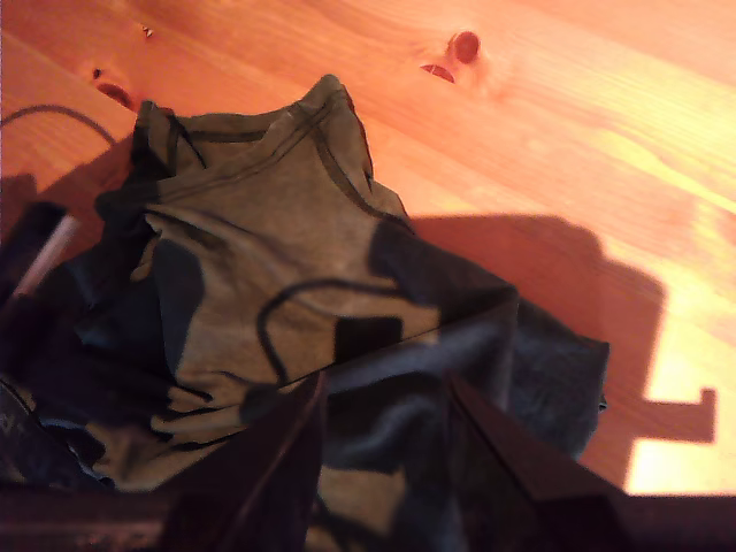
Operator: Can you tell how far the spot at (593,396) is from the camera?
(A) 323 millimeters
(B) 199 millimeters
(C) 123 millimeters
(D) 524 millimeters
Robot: B
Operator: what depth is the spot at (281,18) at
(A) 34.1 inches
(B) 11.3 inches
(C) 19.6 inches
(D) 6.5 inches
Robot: B
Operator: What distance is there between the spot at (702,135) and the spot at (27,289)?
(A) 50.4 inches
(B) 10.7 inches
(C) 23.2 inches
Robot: B
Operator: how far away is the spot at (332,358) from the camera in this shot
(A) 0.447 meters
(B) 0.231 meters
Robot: B
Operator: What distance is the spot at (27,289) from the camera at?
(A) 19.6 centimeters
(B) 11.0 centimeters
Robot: A
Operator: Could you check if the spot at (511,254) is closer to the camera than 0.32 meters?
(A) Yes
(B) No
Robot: A
